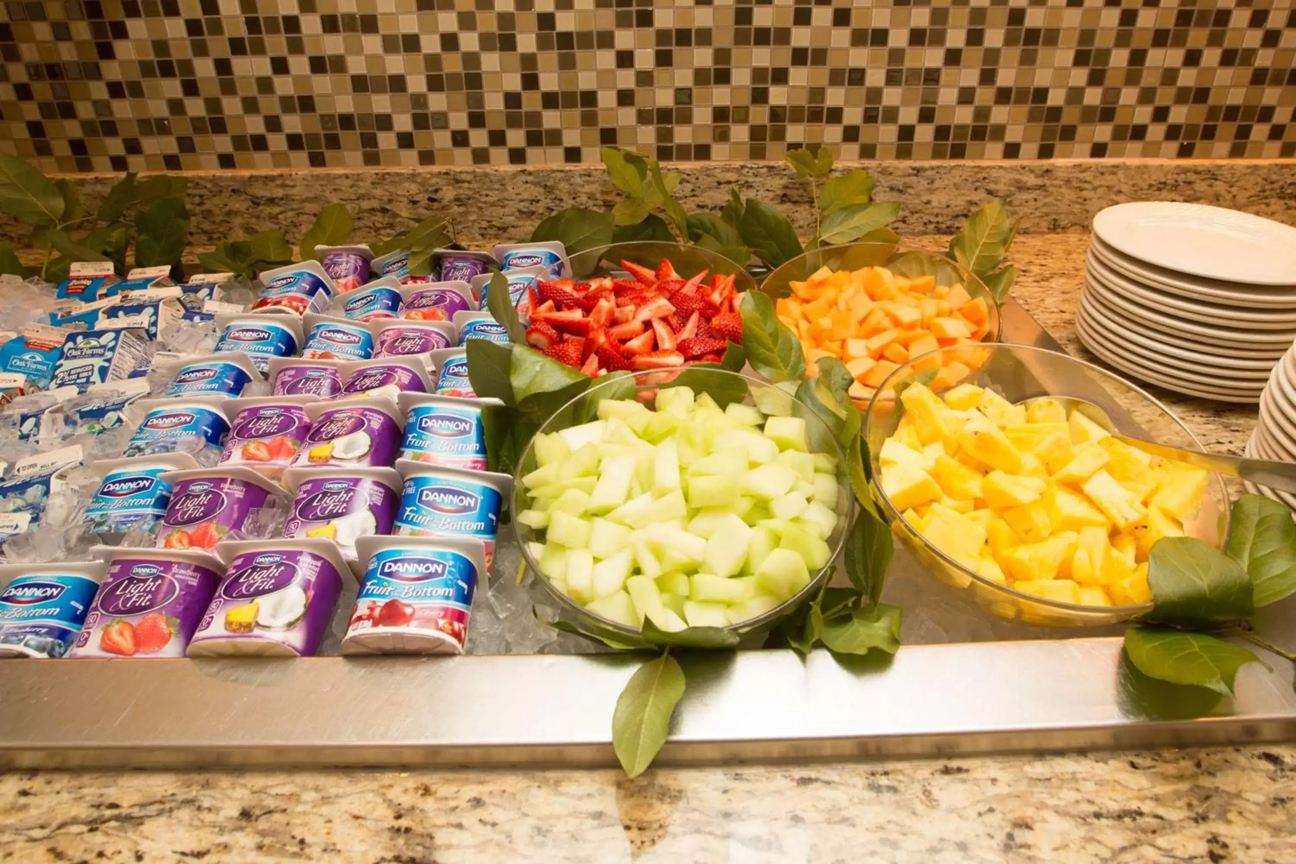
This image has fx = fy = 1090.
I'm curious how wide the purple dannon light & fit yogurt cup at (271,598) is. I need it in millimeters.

Probably around 71 mm.

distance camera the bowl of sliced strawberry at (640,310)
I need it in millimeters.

Somewhere near 773 mm.

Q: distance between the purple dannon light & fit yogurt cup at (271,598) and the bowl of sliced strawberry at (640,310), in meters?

About 0.332 m apart.

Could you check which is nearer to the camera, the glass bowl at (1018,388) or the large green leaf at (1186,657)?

The closer one is the large green leaf.

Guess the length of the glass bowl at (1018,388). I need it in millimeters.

I'd put the glass bowl at (1018,388) at 223 mm.

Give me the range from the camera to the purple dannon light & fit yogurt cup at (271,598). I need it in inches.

About 22.2 in.

